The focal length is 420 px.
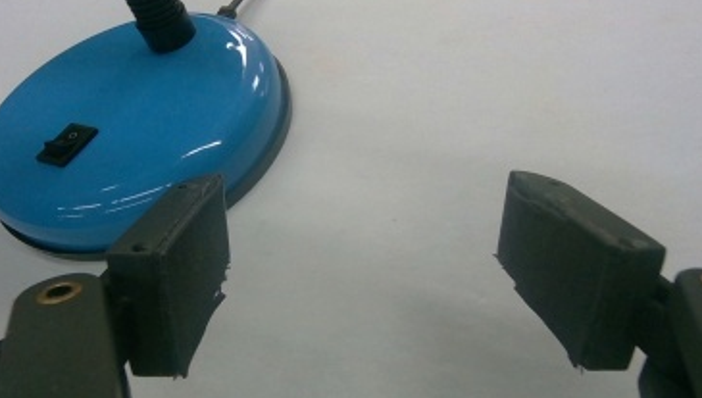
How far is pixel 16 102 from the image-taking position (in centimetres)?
18.5

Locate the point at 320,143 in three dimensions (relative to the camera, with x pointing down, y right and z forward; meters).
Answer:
(-0.024, -0.014, 0.182)

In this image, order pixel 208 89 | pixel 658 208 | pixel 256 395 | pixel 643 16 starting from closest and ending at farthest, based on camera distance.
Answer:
pixel 256 395
pixel 658 208
pixel 208 89
pixel 643 16

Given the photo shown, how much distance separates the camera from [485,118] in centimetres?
17.9

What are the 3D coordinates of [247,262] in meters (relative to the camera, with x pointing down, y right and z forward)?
(0.023, -0.038, 0.149)

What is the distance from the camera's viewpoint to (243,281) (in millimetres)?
145

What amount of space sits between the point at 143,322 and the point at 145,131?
0.12 m

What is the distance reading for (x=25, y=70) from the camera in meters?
0.25

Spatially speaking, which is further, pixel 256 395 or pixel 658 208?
pixel 658 208

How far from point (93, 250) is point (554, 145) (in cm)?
18.2

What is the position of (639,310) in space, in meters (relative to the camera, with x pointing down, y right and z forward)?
(0.019, 0.049, 0.073)

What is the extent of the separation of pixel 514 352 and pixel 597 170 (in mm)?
78

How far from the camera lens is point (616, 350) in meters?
0.07

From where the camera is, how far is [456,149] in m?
0.17

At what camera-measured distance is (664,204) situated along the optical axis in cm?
14.5

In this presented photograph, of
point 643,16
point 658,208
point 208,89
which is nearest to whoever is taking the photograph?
point 658,208

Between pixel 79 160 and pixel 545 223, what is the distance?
16.3 centimetres

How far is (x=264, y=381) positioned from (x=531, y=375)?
77mm

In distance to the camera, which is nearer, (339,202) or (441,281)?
(441,281)

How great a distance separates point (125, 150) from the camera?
0.518ft

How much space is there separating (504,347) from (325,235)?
0.07m

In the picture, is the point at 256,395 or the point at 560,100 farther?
the point at 560,100

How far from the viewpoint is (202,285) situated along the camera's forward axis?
0.271 ft
